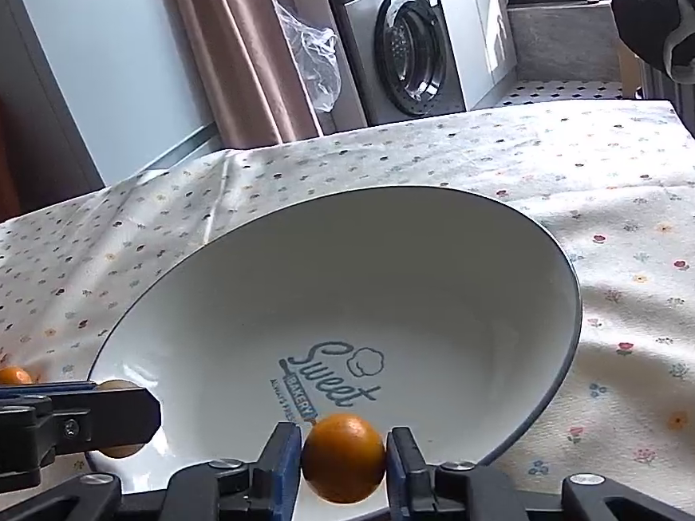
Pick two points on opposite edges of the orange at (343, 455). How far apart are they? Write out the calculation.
Actual span: about 2.1 cm
Opposite edges: (343, 412), (343, 503)
Span in the image = 503 - 412 = 91 px
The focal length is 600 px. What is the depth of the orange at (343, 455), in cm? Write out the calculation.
Distance from the camera = focal length * actual span / span in the image = 600 * 2.1 / 91 = 13.8 cm
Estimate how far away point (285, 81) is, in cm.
131.8
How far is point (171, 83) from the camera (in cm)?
115.7
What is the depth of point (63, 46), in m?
0.934
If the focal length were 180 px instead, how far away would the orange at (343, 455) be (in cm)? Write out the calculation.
Distance from the camera = focal length * actual span / span in the image = 180 * 2.1 / 91 = 4.2 cm
